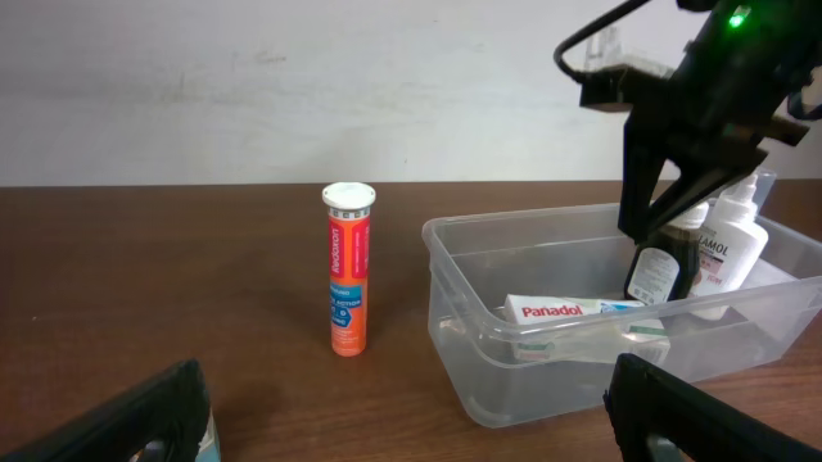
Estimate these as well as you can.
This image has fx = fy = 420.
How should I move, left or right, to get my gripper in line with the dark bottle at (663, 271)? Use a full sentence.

The dark bottle at (663, 271) lies to the gripper's right.

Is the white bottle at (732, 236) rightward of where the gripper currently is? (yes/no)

Yes.

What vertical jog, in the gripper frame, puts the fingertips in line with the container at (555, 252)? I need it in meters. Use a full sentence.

The up/down offset of the container at (555, 252) from the tool axis, in the tool frame, is 0.12 meters down.

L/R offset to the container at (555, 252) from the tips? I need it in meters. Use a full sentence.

Relative to the jaws, the side-to-side position of the container at (555, 252) is 0.13 meters right.

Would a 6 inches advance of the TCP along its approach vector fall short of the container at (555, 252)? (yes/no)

Yes.

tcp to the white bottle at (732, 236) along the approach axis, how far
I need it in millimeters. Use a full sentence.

Only counting the approach direction, the white bottle at (732, 236) is forward of the fingertip plane by 252 millimeters.

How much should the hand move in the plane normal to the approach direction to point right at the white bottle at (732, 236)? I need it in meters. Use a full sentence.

In the gripper's own frame, pointing the fingers straight at the white bottle at (732, 236) calls for a shift of 0.28 meters right and 0.09 meters down.

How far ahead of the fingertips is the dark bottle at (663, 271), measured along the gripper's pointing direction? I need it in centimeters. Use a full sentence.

Looking down the gripper's axis, the fingertips are behind the dark bottle at (663, 271) by 25 centimeters.

